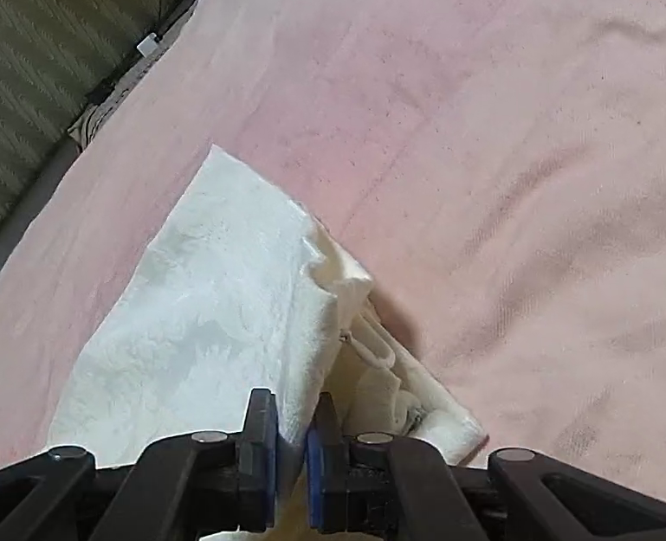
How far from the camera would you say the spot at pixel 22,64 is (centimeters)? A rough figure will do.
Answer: Depth: 132 centimeters.
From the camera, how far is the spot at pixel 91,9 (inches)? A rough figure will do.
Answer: The spot at pixel 91,9 sits about 52 inches away.
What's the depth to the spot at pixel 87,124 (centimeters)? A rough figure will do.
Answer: 124 centimeters or so.
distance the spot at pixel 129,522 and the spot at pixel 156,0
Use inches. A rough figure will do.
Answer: Approximately 60 inches.
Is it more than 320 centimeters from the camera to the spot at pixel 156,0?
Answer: no
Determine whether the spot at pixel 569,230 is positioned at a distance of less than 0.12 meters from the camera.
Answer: no
